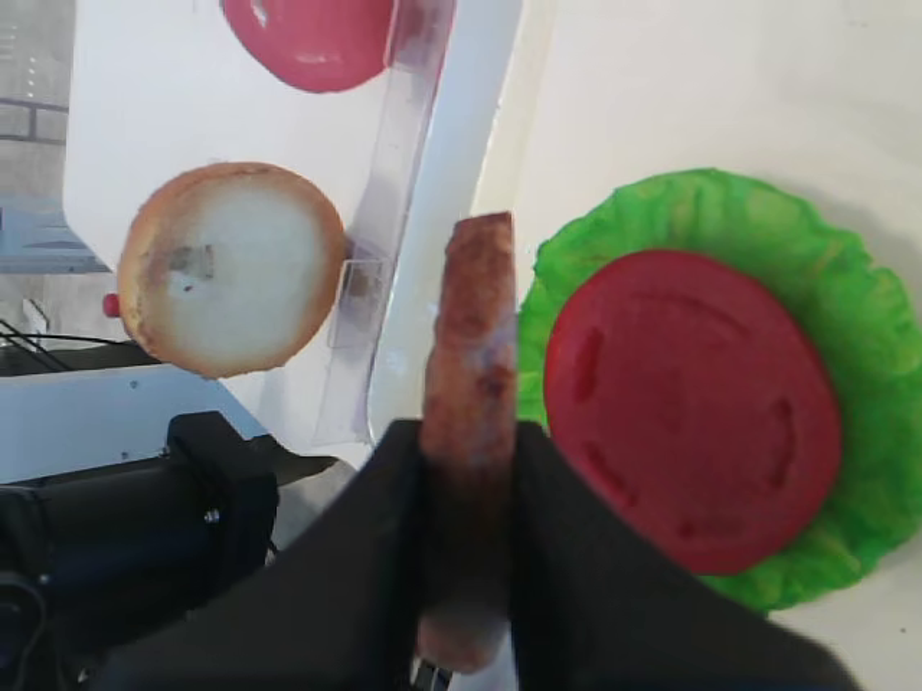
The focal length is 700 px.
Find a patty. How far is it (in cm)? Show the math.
Pixel: (471, 331)
Edge pixels: (419, 441), (514, 443)
Size in the image = √((514 - 419)² + (443 - 441)²) = 95 px
Real size ≈ 1.4 cm
Depth = focal length · real size / size in the image = 700 · 1.4 / 95 = 10.3 cm
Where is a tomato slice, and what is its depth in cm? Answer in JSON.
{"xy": [692, 412], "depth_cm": 18.4}
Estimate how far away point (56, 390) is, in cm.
85.9
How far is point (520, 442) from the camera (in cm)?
10.7
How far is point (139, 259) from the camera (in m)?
0.263
